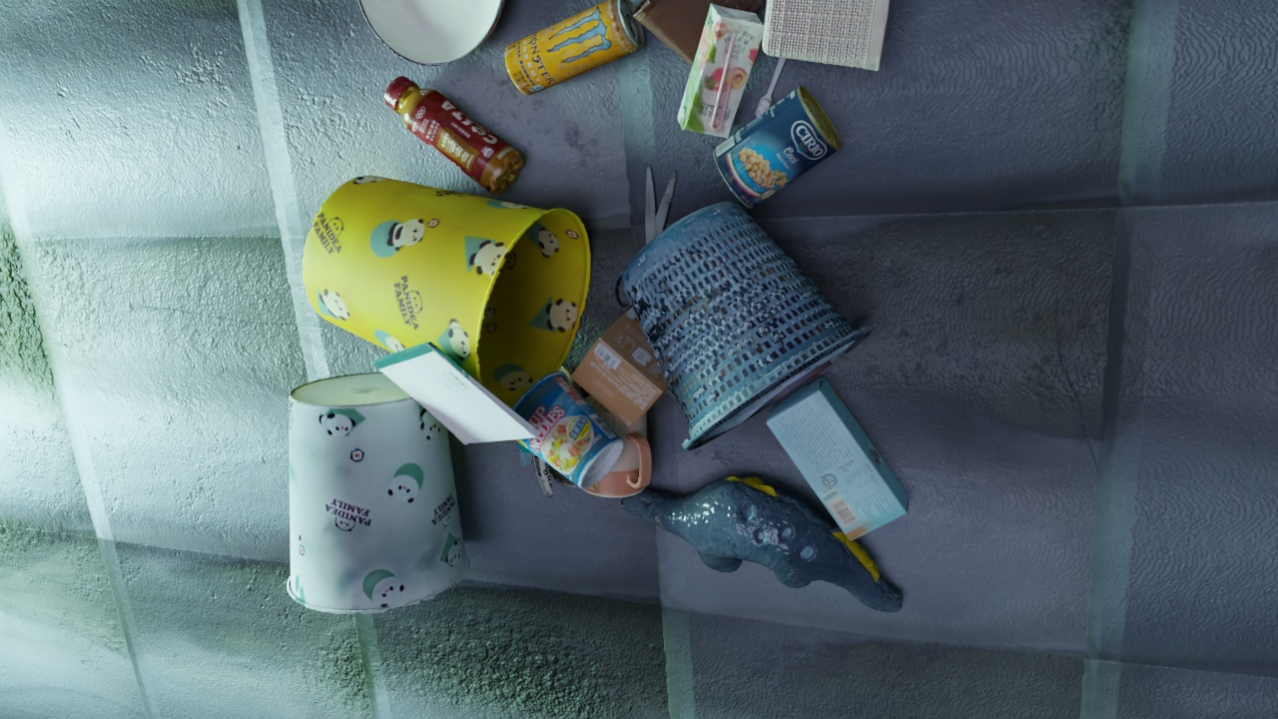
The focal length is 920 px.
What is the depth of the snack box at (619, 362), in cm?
104.6
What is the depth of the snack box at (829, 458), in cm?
102.8
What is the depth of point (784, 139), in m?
0.900
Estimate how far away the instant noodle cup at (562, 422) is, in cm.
102.7
